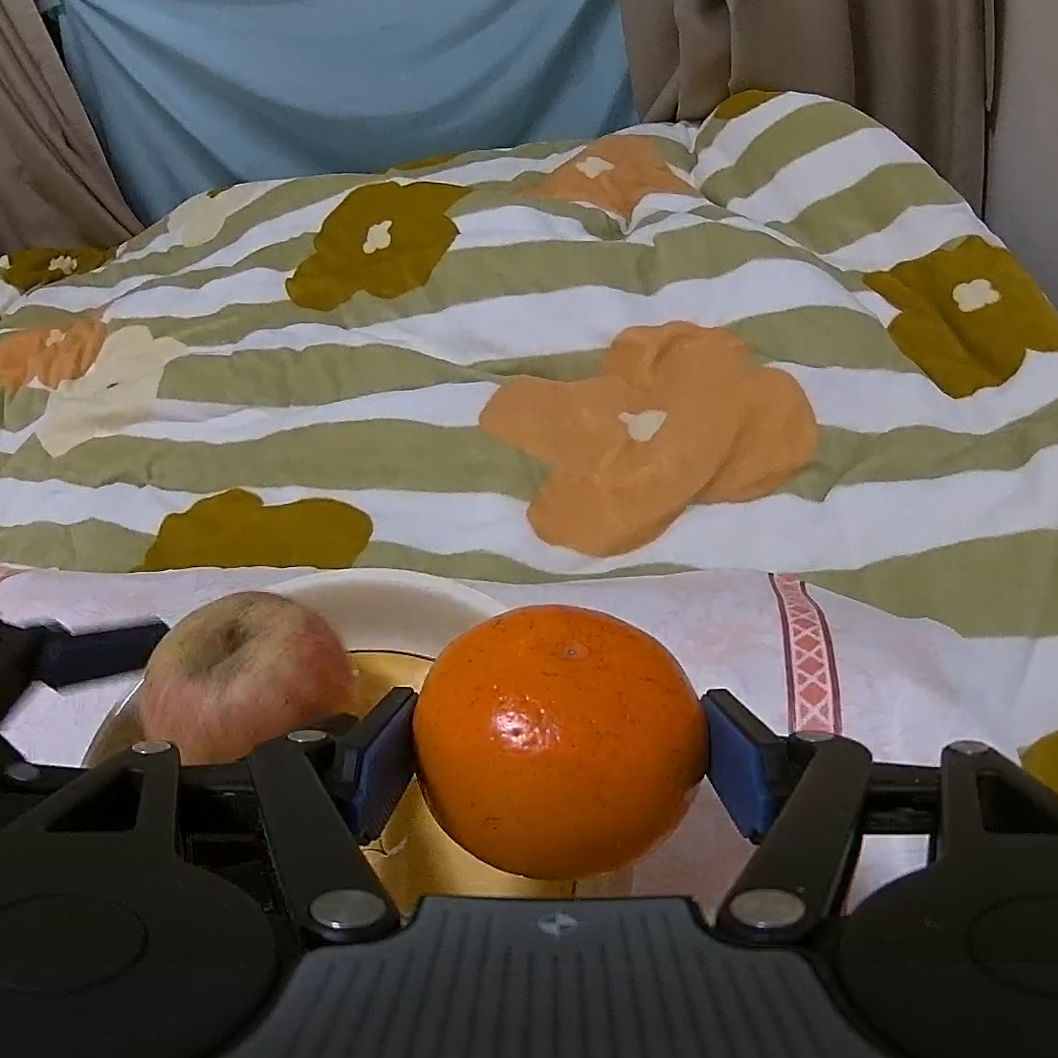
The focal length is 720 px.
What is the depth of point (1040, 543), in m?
0.401
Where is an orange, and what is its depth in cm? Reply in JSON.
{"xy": [557, 728], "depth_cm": 11.3}
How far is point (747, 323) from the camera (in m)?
0.611
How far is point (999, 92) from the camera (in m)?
0.830
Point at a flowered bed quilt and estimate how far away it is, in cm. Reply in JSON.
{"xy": [743, 340], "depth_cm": 60.5}
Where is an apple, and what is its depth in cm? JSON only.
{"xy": [254, 668], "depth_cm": 18.9}
